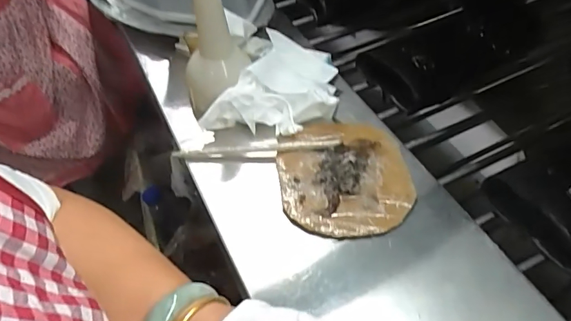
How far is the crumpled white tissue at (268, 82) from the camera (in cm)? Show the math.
Edges: (200, 118), (332, 118)
Actual span ≈ 17.0 cm
Apparent span = 332 - 200 = 132 px
Focal length ≈ 440 px
Distance = focal length * actual span / apparent span = 440 * 17.0 / 132 = 56.7 cm
